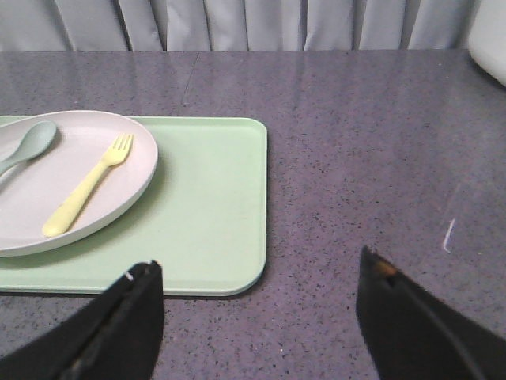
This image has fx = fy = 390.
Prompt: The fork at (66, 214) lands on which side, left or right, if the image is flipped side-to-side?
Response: right

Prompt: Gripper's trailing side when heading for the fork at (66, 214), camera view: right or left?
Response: right

